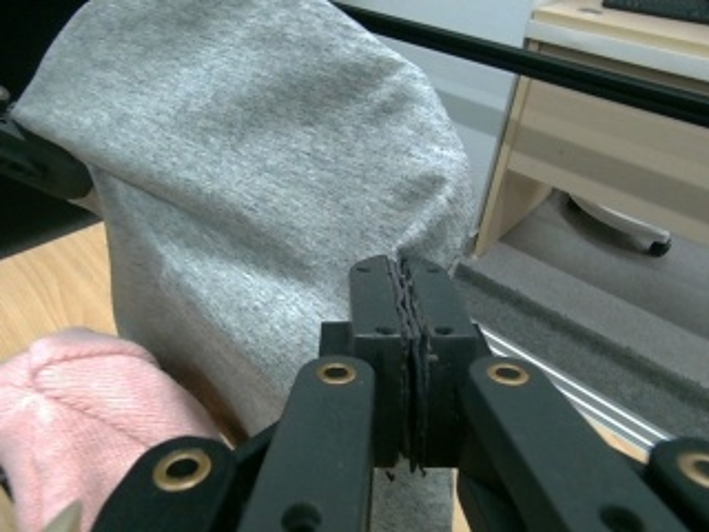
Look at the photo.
What's the 3D distance point 656,278 to point 699,326 (metres)? Reply in plain English.

Just about 0.211m.

What's the 3D distance point 694,406 to point 43,253 (metres)? Reply in plain English.

Just about 1.361m.

What's the 3D distance point 668,424 to point 153,364 (metres)? Reply in plain English.

Just about 1.262m.

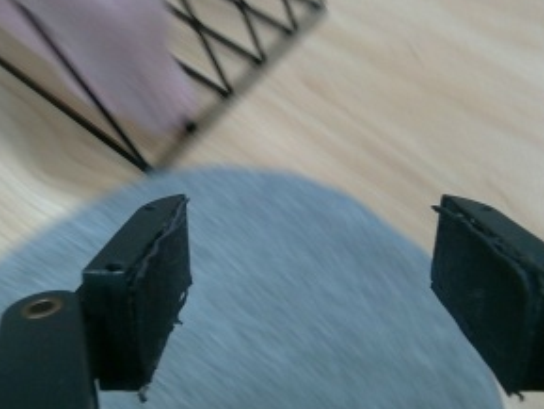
What's the 3D distance point 460,402 to point 4,132 (metres)? Reply in plain English.

Just about 0.254m.

What's the 3D distance point 270,170 to point 72,42 (metres)? Reply in plain English.

Just about 0.105m.

What's the 3D distance point 288,178 to point 482,387 (metres)? Reply in plain English.

Just about 0.123m.

